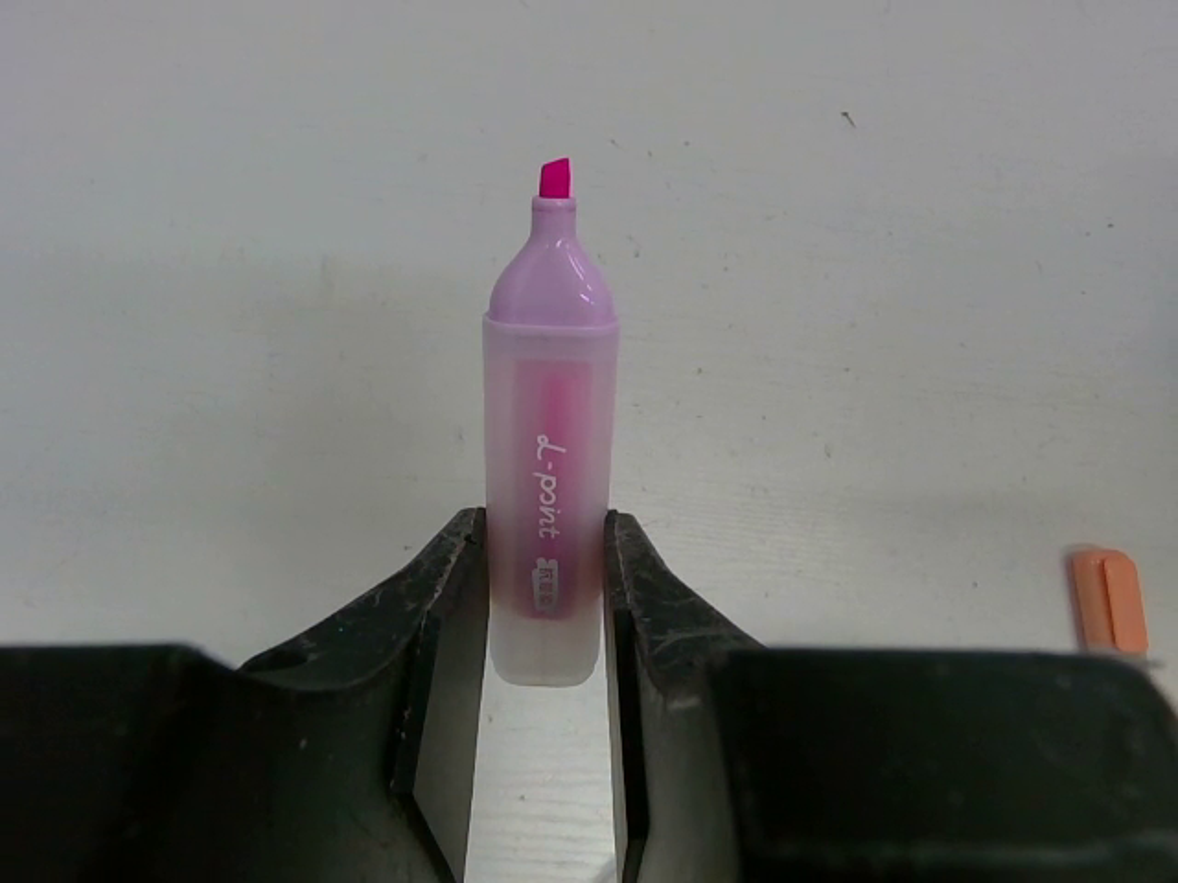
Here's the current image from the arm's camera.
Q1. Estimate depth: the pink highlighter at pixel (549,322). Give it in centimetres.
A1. About 12.2 centimetres from the camera.

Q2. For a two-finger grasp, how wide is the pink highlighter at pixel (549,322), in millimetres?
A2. Around 23 millimetres across.

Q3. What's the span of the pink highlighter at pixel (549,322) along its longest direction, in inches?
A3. About 3.9 inches, I think.

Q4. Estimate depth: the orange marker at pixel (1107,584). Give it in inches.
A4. I'd estimate 12.4 inches.

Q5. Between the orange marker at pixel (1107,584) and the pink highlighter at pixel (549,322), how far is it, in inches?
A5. They're about 12.6 inches apart.

